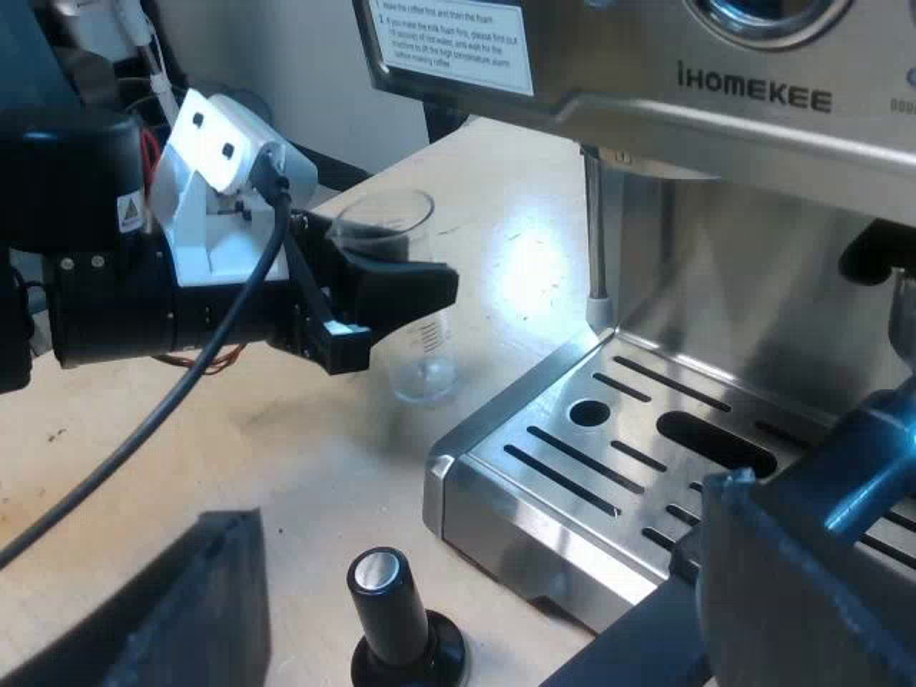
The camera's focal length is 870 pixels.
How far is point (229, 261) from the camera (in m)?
0.394
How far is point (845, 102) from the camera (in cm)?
18.5
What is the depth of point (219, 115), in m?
0.363
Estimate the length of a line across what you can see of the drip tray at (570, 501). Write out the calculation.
Actual size: about 13.8 cm
Edges: (485, 571), (703, 374)
Size in the image = sqrt((703 - 485)^2 + (571 - 374)^2) = 294 px
